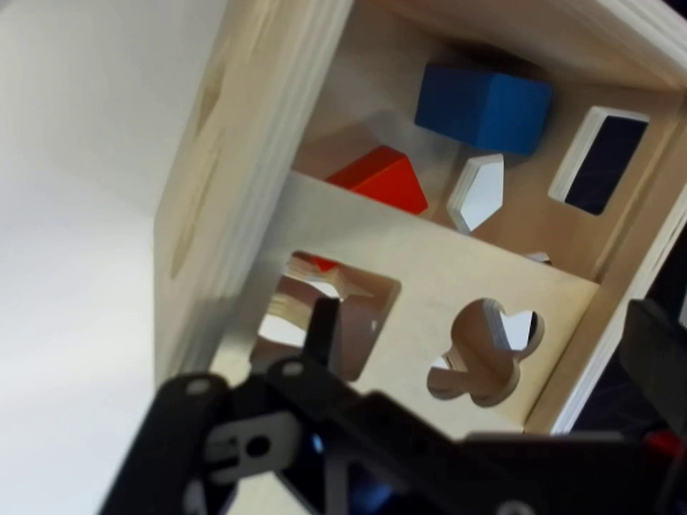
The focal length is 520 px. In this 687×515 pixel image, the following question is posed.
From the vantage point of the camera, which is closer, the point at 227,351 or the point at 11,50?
the point at 227,351

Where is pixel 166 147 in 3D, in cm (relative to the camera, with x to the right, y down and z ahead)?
(-8.1, -5.1, 24.9)

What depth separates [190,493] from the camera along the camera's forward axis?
84 mm

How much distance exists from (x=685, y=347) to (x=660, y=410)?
2.1 cm

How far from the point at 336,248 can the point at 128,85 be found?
0.473ft

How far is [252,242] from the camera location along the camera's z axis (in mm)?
133

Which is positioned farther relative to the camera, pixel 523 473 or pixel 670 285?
pixel 670 285

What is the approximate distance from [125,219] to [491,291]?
6.83 inches

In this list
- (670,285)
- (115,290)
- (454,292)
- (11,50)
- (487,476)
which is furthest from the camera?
(670,285)

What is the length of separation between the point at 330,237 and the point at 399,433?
2.81 inches

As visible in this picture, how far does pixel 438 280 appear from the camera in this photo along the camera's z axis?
0.163 meters

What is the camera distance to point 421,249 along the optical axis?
0.519ft

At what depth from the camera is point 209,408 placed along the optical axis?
0.102m

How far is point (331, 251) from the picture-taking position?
0.150m

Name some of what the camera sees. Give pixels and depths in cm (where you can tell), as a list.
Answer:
- lid (413, 315): 16.4 cm
- blue block (481, 107)
- red block (385, 179)

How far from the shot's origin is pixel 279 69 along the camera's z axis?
0.405 feet

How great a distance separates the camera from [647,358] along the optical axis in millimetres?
137

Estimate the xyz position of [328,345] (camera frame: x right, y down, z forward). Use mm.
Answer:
(-3, 21, 129)
